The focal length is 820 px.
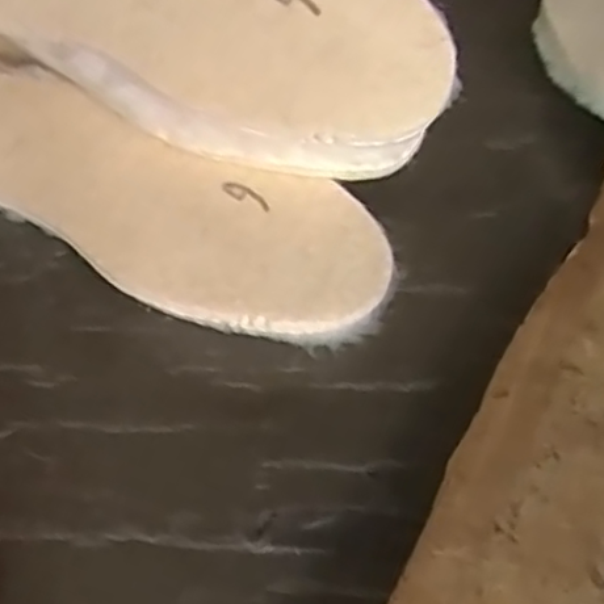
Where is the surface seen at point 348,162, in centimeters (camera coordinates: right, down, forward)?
(1.9, -5.9, 35.0)

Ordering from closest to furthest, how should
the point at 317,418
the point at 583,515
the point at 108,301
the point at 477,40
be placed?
the point at 583,515, the point at 317,418, the point at 108,301, the point at 477,40

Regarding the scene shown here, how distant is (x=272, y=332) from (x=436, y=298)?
74mm

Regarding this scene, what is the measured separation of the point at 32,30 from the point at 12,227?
0.288 feet

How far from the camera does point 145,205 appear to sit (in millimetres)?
350

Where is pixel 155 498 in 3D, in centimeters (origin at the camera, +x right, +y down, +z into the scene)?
(-5.2, 6.9, 28.6)

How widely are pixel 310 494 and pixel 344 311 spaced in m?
0.070

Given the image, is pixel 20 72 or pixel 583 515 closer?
pixel 583 515

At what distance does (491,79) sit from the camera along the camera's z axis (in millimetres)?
438

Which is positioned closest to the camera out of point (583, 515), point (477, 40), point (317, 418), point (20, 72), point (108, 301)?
point (583, 515)

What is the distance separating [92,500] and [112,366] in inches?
2.30

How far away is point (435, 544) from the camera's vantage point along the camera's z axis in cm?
22.8

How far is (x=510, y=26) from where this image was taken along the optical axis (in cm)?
45.7

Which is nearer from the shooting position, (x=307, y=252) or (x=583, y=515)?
(x=583, y=515)

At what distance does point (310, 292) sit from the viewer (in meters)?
0.323

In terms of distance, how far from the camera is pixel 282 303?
12.59 inches

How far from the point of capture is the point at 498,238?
0.372 meters

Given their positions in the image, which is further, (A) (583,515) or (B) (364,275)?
(B) (364,275)

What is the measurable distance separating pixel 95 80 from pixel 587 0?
0.831ft

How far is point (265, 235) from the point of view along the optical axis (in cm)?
34.1

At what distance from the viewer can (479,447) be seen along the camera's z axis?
25.7cm

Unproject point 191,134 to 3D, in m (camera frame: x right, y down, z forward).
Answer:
(-0.048, -0.072, 0.353)

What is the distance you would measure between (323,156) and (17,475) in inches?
6.92
